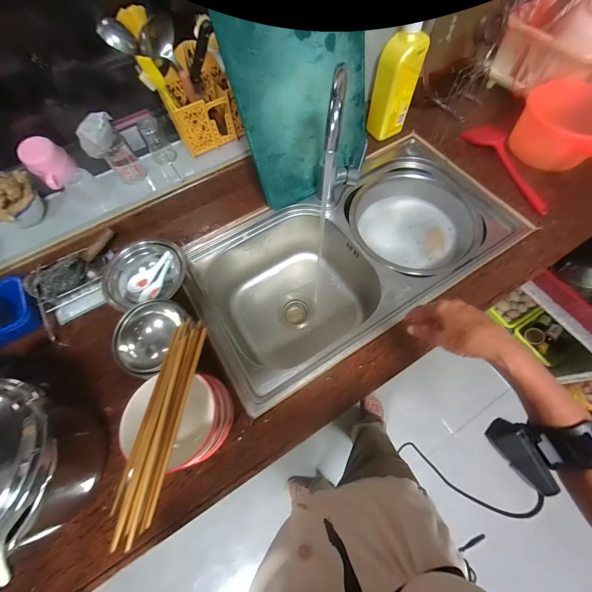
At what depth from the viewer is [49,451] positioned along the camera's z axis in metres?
0.348

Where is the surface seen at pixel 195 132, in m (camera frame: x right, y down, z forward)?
(-0.221, -0.361, 0.596)

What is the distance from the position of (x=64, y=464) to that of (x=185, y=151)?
0.716 meters

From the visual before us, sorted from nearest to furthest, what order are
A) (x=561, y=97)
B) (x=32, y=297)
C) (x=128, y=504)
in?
(x=128, y=504), (x=32, y=297), (x=561, y=97)

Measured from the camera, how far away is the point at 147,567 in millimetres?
1065

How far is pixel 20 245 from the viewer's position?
604mm

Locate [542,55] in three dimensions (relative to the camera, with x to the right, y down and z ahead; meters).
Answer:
(0.658, -0.642, 0.722)

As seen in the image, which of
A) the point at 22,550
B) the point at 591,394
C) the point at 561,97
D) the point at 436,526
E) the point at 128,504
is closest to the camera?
the point at 128,504

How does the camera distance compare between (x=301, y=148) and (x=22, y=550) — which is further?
(x=301, y=148)

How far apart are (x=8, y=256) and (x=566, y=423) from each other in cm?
97.3

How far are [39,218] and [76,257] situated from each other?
119mm

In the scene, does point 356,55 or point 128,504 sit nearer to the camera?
point 128,504

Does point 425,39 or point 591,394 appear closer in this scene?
point 425,39

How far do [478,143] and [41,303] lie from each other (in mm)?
1125

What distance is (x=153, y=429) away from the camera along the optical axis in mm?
346

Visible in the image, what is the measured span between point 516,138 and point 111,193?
1047 millimetres

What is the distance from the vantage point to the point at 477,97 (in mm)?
824

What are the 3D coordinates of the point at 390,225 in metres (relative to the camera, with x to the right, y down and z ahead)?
(0.268, -0.201, 0.767)

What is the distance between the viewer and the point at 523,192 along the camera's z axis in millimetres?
678

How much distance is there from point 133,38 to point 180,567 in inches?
65.01

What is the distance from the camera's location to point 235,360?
21.61 inches

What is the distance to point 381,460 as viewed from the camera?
52.2 cm

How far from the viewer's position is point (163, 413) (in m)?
0.351
